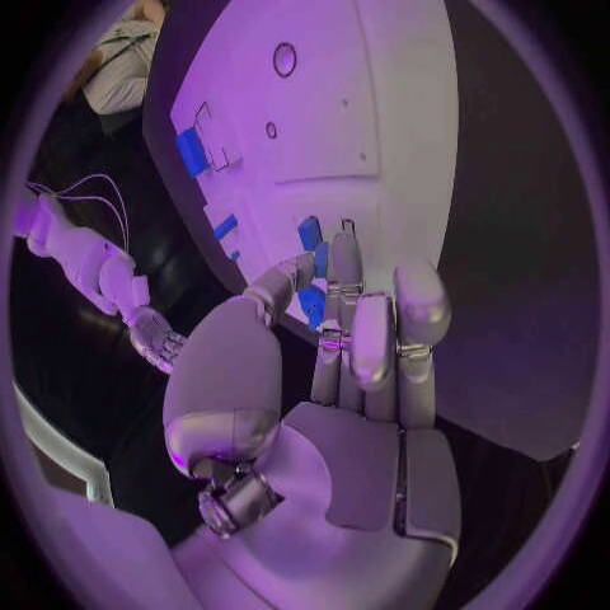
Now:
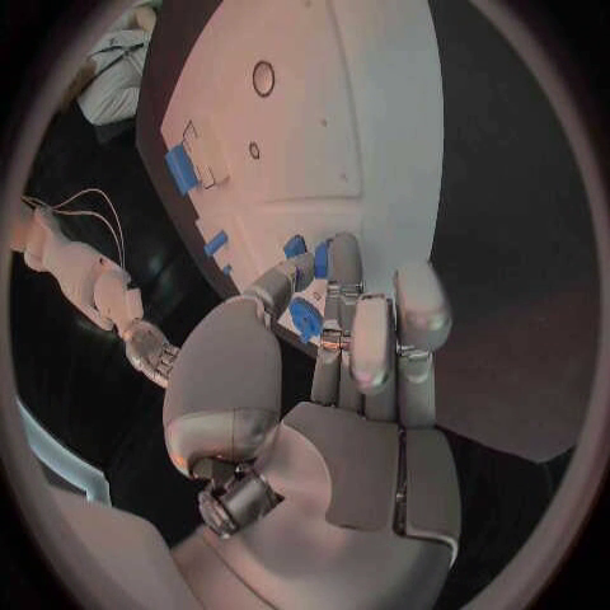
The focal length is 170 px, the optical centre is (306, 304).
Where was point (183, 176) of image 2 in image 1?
[193, 159]
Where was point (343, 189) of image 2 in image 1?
[361, 171]
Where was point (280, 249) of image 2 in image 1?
[293, 231]
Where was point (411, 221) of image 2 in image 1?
[426, 205]
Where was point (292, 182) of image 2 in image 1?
[310, 162]
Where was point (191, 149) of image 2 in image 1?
[203, 131]
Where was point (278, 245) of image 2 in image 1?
[291, 228]
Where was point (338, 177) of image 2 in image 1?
[357, 158]
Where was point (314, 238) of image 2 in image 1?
[329, 220]
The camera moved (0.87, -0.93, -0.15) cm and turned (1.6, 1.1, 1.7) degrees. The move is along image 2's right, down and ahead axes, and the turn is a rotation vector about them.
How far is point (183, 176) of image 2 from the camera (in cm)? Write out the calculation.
Same point in image 1: (193, 159)
Lens distortion: too large to triangulate
Depth ≈ 17.9 cm
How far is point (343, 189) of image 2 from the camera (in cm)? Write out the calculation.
Same point in image 1: (361, 171)
Lens distortion: too large to triangulate
Depth ≈ 10.4 cm
